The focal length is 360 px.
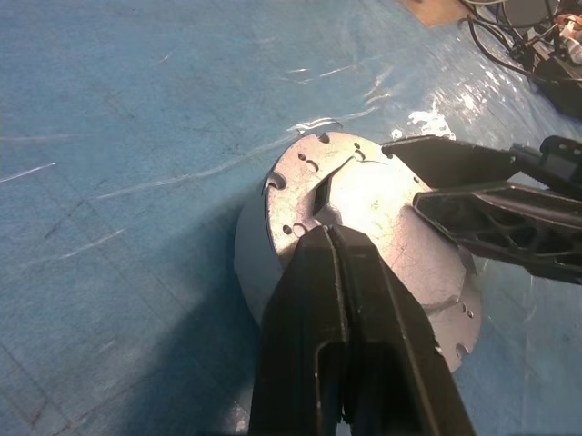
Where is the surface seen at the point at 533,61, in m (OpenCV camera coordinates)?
(0.374, -0.246, 0.550)

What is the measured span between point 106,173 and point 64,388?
0.229 feet

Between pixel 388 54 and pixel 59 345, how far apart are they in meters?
0.327

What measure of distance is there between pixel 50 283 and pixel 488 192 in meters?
0.142

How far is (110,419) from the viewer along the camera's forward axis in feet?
0.300

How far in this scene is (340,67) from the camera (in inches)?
10.28

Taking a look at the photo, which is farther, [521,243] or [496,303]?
[496,303]

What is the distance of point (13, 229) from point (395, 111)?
24.3 cm

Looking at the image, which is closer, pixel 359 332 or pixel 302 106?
pixel 359 332

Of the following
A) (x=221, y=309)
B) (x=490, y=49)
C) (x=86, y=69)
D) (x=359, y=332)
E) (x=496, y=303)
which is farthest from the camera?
(x=490, y=49)

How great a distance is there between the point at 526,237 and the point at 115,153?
0.152 metres

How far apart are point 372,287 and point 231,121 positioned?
0.130 m

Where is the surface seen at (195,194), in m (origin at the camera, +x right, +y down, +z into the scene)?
(-0.037, -0.010, 0.142)

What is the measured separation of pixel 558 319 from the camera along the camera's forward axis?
0.755ft

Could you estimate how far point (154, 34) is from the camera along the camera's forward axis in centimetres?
18.1

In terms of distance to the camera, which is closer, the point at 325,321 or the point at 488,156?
the point at 325,321

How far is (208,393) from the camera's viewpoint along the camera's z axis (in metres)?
0.106

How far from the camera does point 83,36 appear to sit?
15.6cm

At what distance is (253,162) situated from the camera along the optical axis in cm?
16.8

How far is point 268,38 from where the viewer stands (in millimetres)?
233

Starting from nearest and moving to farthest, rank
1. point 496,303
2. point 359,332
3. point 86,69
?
point 359,332, point 86,69, point 496,303

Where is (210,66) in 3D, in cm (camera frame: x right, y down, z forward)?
(-4.2, -8.1, 18.9)

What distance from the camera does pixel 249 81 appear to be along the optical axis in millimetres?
200
